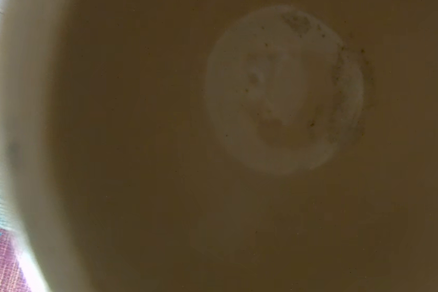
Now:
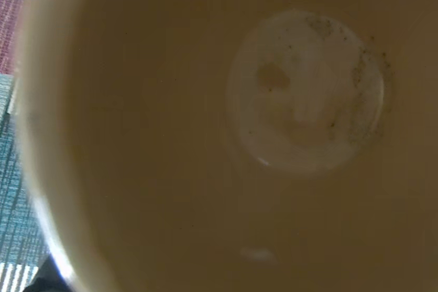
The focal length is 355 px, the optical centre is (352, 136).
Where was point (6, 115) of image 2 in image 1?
hidden
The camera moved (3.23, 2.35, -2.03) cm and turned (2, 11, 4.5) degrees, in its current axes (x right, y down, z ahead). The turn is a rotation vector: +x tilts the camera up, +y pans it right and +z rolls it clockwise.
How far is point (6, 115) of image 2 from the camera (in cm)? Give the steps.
Same point in image 1: hidden, so can't triangulate
Depth by eye ~ 68.5 cm
